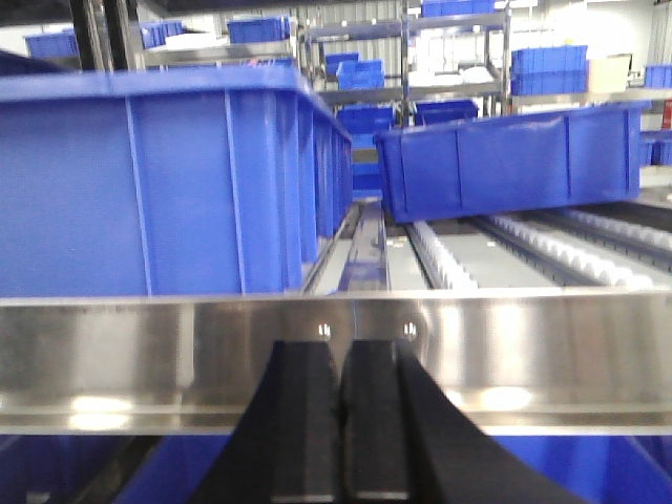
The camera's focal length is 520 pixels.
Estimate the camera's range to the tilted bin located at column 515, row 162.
Approximately 96 cm

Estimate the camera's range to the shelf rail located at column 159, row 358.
Approximately 36 cm

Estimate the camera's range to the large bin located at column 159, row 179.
Approximately 35 cm

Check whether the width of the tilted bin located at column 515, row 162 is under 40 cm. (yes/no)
Yes

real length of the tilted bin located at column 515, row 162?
Approximately 46 cm

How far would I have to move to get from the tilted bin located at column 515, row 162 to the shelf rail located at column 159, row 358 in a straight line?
Approximately 78 cm

